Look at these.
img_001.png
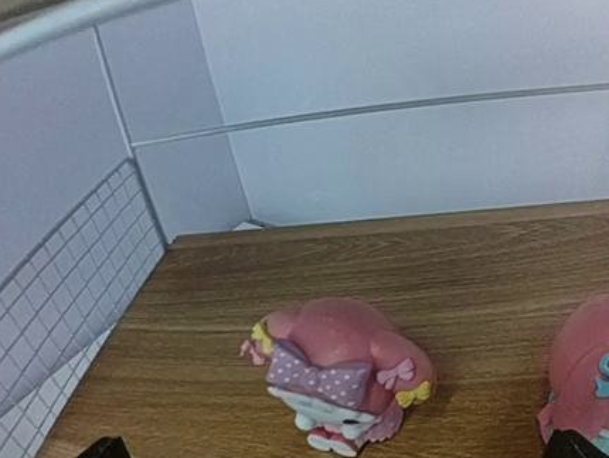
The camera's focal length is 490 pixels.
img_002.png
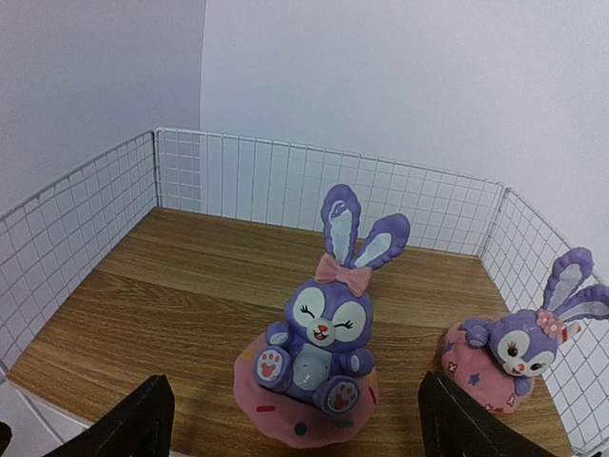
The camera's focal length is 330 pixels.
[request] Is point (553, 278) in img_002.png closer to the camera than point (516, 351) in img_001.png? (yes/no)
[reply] yes
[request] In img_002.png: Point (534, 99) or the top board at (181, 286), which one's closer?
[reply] the top board at (181, 286)
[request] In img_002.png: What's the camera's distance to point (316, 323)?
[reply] 121 mm
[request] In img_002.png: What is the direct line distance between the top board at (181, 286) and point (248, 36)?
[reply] 548 mm
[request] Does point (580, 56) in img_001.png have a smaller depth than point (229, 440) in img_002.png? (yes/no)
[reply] no
